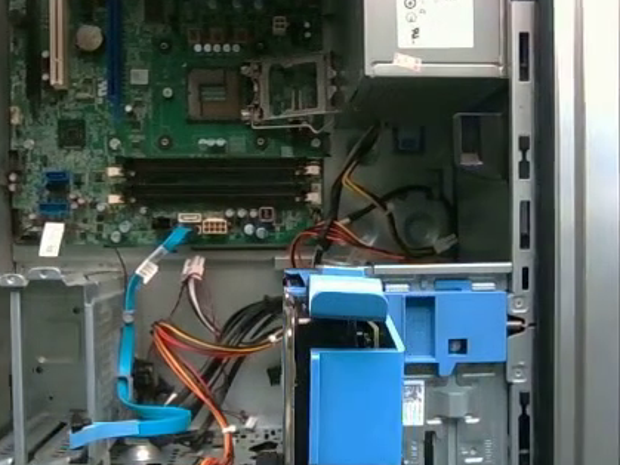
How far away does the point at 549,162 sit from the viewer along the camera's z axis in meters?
0.320

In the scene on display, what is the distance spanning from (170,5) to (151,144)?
11.0 cm

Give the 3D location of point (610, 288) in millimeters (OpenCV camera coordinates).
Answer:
(257, 48, 503)

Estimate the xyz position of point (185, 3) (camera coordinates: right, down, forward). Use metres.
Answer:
(-0.097, -0.179, 0.459)

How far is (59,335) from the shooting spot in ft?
1.520

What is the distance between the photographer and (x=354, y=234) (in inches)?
18.76

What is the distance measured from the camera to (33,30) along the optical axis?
0.447 meters

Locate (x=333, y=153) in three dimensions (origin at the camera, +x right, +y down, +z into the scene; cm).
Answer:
(1.9, -6.4, 47.7)

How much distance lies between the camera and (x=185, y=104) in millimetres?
459

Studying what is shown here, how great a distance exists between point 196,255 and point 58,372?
5.78 inches

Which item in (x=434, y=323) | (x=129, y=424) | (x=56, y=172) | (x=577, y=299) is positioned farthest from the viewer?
(x=577, y=299)

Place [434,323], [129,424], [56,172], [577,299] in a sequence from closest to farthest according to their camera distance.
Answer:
1. [129,424]
2. [434,323]
3. [56,172]
4. [577,299]

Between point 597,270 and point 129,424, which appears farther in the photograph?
point 597,270

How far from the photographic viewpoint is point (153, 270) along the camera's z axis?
0.406 m

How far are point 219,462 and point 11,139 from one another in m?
0.291

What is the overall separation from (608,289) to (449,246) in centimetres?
15.4

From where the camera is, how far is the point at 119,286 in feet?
1.321

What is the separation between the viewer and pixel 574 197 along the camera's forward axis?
19.76 inches

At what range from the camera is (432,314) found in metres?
0.319

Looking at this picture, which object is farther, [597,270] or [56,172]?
[597,270]

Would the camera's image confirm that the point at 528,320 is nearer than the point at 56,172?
Yes

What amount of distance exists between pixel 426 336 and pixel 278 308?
13.3cm

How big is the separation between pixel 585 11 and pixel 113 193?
420 millimetres
